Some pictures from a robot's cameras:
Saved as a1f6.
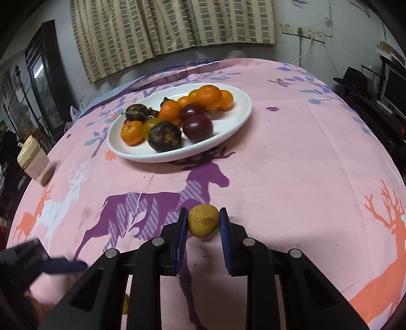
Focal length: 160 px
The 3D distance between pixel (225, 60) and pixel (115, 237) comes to 0.598 metres.
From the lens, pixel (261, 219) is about 0.132 metres away.
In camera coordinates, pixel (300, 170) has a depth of 0.156 metres.
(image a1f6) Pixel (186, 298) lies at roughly 0.097 metres from the camera.
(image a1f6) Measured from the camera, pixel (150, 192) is 0.176 metres away.
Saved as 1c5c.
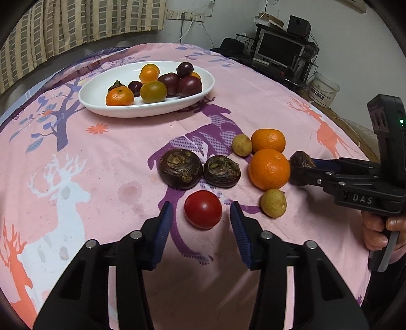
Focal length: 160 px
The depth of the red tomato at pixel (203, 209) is 0.113 metres.
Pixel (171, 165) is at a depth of 0.138 metres.
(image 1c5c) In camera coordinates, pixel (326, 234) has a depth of 0.124 metres.
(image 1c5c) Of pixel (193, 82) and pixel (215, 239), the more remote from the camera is pixel (193, 82).
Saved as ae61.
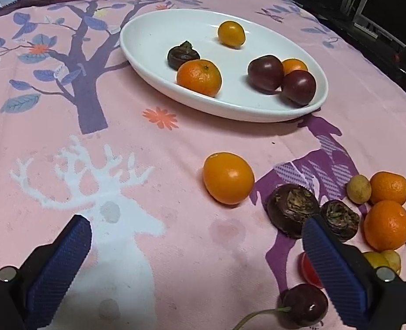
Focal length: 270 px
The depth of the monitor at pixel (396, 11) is 1.014 metres.
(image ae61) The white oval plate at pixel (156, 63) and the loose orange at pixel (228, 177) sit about 0.179 metres from each other.
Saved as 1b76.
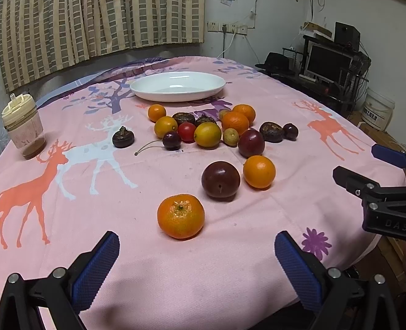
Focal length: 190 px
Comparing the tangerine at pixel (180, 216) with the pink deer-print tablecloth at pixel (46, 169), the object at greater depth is the pink deer-print tablecloth.
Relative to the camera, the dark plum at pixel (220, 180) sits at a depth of 0.188 metres.
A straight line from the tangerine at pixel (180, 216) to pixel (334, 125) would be 0.429 metres long.
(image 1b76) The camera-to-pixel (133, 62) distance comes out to 0.649 metres.
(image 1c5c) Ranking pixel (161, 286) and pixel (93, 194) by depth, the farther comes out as pixel (93, 194).
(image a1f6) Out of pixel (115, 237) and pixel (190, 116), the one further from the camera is pixel (190, 116).
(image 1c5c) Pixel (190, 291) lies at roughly 0.089 metres from the camera.
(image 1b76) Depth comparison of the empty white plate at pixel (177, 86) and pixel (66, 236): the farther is the empty white plate at pixel (177, 86).
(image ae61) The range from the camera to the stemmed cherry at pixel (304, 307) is 0.131 metres.
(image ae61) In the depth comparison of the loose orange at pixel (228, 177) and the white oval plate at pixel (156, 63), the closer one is the loose orange.
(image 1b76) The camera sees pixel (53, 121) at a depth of 0.378 metres.
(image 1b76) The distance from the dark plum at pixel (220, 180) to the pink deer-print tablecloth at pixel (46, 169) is 0.285 metres.
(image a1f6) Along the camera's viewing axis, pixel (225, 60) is 0.455 metres out.
